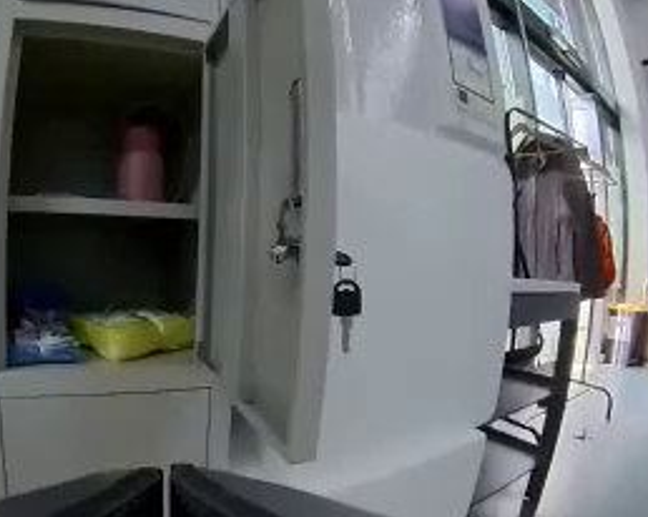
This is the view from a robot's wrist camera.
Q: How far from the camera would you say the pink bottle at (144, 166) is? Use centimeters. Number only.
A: 52.3
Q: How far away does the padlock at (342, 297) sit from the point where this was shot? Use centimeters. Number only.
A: 27.5
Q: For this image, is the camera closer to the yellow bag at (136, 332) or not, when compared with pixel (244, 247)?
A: No
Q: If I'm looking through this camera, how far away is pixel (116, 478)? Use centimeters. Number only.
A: 8.3
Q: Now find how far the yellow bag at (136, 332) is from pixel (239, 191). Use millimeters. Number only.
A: 249
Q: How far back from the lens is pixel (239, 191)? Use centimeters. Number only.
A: 34.2
